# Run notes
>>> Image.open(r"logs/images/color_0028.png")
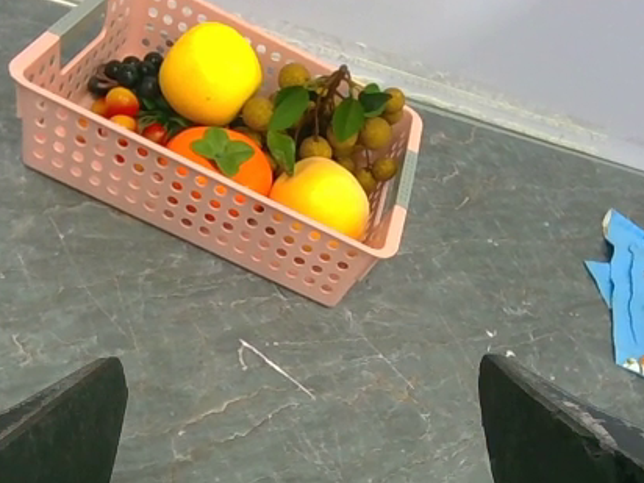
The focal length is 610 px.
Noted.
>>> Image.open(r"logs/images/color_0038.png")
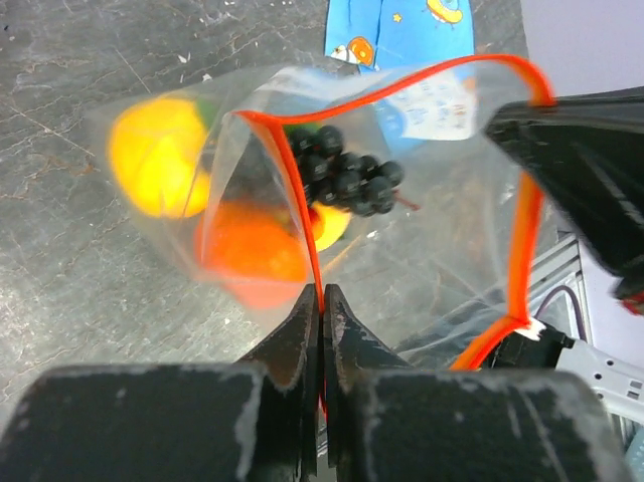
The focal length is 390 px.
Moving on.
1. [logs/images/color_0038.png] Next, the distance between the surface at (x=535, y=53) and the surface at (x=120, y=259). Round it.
65 cm
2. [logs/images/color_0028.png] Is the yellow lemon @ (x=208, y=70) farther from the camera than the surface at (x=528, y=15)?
no
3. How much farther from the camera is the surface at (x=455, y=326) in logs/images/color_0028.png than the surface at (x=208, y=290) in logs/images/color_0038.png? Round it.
17 cm
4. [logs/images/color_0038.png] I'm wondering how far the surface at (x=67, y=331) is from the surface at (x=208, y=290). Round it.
12 cm
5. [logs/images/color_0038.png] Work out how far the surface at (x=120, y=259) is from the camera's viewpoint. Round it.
34 cm
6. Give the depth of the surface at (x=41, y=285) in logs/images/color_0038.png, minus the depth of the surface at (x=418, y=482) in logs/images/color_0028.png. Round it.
-11 cm
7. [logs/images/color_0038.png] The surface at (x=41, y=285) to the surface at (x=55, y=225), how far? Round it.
5 cm
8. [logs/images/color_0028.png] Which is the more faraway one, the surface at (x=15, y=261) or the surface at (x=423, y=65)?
the surface at (x=423, y=65)
